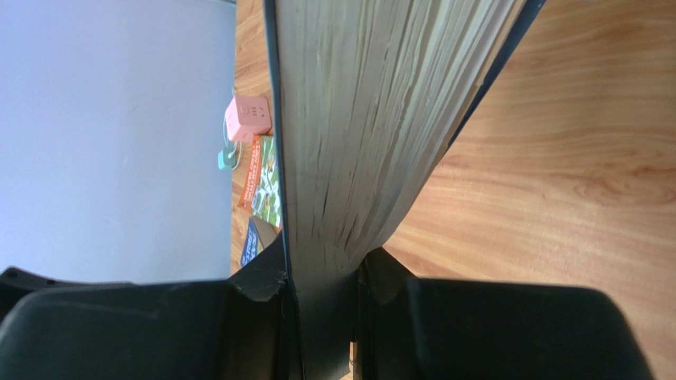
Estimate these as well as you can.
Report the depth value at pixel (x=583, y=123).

approximately 0.212 metres

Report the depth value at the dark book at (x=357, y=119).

approximately 0.075 metres

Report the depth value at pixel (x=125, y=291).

approximately 0.034 metres

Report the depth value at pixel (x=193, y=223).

approximately 0.813 metres

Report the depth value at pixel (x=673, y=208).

approximately 0.180 metres

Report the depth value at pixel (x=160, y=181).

approximately 0.757 metres

